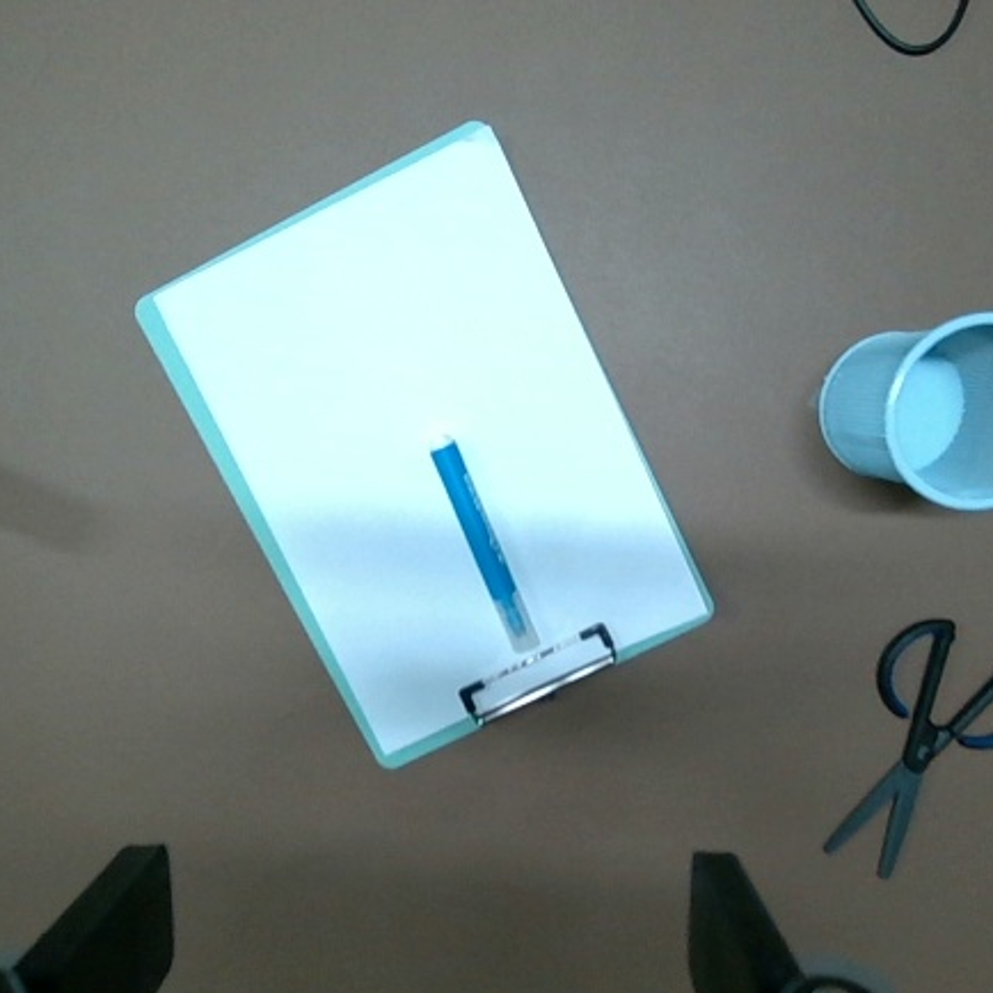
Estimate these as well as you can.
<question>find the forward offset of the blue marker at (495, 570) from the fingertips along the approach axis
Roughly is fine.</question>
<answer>~14 inches</answer>
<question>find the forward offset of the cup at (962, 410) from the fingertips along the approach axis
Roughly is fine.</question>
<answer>~13 inches</answer>
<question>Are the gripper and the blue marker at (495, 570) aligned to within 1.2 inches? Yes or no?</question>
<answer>yes</answer>
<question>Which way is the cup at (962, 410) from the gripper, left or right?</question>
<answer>right</answer>
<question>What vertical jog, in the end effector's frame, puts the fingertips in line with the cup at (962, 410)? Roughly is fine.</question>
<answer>4 inches up</answer>
